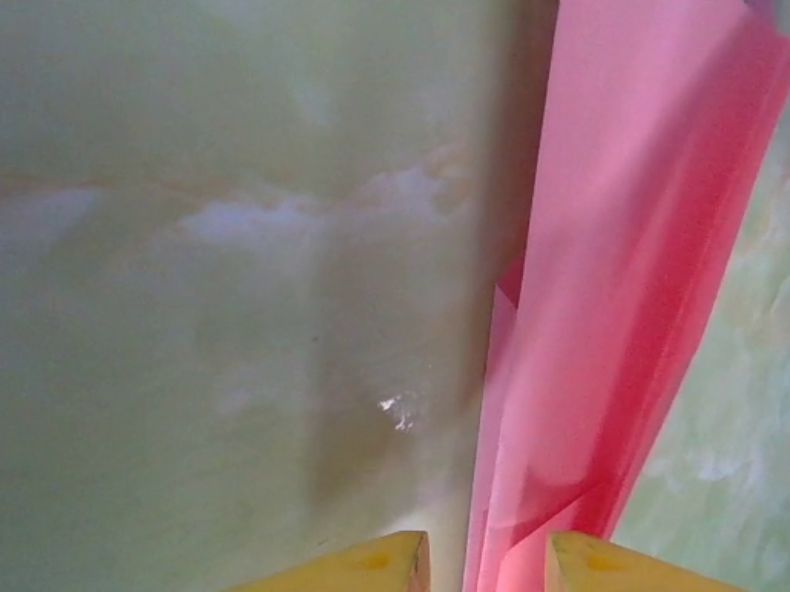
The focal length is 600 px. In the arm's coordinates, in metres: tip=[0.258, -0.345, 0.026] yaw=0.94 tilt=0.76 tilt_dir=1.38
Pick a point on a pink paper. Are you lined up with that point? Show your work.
Pink paper: at (672, 77)
Going straight down, the gripper lands at: (443, 495)
Offset right in the picture ≈ 0.051 m
Offset up in the picture ≈ 0.074 m
Picture right, in the arm's axes = (cos(yaw), sin(yaw)) = (cos(0.94), sin(0.94)) = (0.590, 0.808)
Picture up, in the arm's axes = (-sin(yaw), cos(yaw)) = (-0.808, 0.590)
Move = offset right * picture right + offset up * picture up = 0.051 * (0.590, 0.808) + 0.074 * (-0.808, 0.590) = (-0.030, 0.085) m
Goal = tip + move = (0.258, -0.345) + (-0.030, 0.085) = (0.228, -0.260) m
Distance to move = sqrt((-0.030)^2 + 0.085^2) = 0.090 m
Lined up (within 0.02 m)? 0.090 >= 0.02, so no
